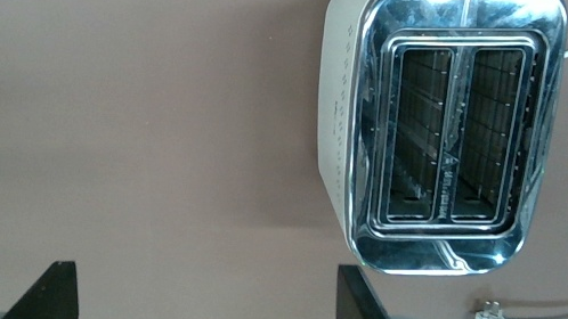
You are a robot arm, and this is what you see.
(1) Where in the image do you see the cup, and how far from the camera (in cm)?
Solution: cup not found
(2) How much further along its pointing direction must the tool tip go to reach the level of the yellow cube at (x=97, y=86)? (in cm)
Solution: not found
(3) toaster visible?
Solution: yes
